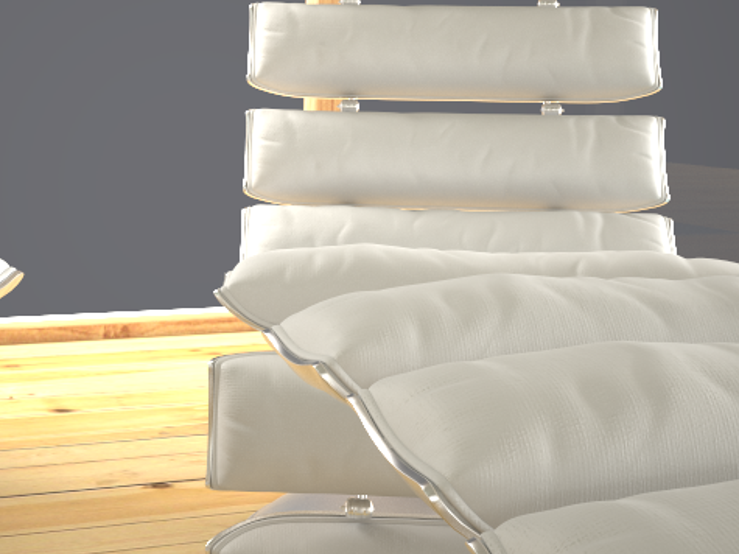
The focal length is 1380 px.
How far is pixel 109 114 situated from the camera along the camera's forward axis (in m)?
2.87

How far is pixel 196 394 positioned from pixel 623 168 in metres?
0.93

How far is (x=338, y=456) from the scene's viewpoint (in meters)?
1.27

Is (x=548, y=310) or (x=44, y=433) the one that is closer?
(x=548, y=310)

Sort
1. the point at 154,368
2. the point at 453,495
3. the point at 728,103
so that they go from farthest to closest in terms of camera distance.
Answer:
the point at 728,103 → the point at 154,368 → the point at 453,495

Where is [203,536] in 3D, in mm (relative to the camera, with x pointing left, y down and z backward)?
(206, 316, -1723)

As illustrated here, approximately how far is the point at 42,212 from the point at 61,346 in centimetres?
28

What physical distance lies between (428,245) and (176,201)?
127 centimetres

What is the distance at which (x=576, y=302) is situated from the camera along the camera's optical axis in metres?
0.90

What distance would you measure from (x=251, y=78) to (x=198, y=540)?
629 millimetres

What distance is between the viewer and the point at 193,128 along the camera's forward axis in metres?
2.96

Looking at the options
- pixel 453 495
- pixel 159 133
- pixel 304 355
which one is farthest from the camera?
pixel 159 133

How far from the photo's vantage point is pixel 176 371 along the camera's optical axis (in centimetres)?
263

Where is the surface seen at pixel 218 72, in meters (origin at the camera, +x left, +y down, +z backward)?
(0.33, -0.44, -2.96)

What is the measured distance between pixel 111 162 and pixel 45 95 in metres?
0.20

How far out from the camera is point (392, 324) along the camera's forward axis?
0.85m

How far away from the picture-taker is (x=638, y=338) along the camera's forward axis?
35.5 inches

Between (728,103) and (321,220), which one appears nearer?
(321,220)

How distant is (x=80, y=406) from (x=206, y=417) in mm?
221

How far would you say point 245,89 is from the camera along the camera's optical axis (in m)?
3.00

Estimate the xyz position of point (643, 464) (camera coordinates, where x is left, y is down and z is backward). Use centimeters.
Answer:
(-13, 9, -71)

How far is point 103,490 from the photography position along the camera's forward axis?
6.16 feet
